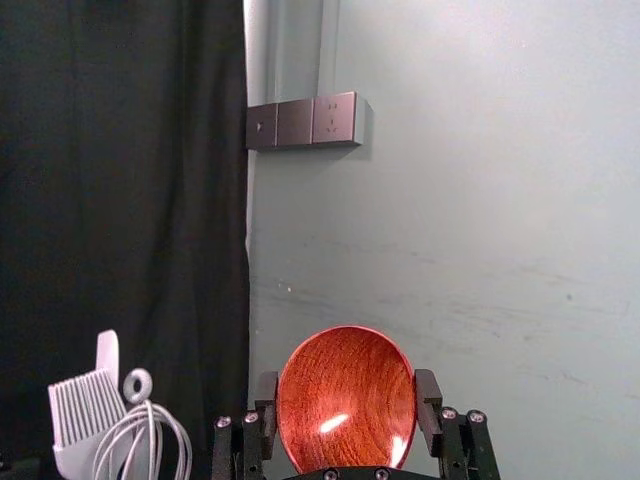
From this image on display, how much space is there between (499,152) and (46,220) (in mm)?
758

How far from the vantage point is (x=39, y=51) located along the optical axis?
637mm

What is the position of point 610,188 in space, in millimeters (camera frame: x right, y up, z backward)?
(391, 71, -523)

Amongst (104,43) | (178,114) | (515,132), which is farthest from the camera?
(178,114)

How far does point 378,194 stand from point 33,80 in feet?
1.990

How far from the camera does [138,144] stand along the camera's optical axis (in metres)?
0.748

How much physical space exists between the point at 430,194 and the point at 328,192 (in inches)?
8.09

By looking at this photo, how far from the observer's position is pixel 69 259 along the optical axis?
0.706 m

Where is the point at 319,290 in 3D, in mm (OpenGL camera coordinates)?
(1, -100, -798)

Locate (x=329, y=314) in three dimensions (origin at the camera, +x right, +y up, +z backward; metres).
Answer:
(0.021, -0.147, -0.787)

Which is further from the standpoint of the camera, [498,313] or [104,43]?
[104,43]

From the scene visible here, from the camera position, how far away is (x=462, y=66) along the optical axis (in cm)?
62.2

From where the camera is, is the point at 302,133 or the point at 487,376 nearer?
the point at 487,376

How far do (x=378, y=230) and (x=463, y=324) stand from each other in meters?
0.216

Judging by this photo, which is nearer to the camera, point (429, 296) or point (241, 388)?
point (429, 296)

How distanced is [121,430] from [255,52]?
796 millimetres

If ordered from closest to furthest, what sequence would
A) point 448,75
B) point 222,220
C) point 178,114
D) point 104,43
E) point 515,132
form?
point 515,132 < point 448,75 < point 104,43 < point 178,114 < point 222,220

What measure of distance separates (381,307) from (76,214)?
57.6 cm

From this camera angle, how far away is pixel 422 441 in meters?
0.683

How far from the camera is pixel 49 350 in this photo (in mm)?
709

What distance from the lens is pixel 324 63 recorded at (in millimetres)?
758

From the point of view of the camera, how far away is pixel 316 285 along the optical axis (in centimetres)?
80.3

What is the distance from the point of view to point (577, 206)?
54.5cm
